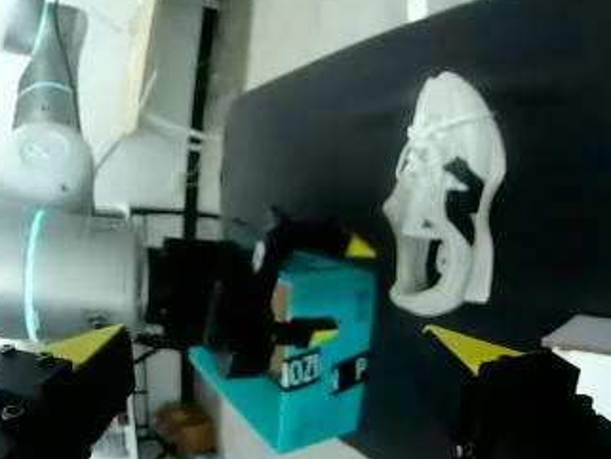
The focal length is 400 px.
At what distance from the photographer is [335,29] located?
1.899 meters

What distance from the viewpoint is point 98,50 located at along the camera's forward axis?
8.751ft

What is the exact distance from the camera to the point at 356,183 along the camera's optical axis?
2.148ft

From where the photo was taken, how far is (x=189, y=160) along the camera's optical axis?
3274 millimetres

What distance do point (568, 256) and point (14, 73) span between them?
345.5 cm

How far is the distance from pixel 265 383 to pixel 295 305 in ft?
1.150

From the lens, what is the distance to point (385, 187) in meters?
0.600

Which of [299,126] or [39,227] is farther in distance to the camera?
[299,126]

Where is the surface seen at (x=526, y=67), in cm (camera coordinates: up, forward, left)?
(18.2, 39.6, -26.6)

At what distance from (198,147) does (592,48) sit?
3.258m

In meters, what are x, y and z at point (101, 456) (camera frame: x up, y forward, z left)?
(-2.130, 2.899, 1.776)

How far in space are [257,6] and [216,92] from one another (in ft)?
2.834

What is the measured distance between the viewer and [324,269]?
2.037ft

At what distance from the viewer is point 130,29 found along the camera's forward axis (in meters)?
2.802

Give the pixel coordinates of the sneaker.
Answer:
(448, 193)

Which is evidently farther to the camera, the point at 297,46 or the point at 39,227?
the point at 297,46

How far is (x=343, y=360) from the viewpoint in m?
0.591

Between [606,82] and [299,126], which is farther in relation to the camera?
[299,126]
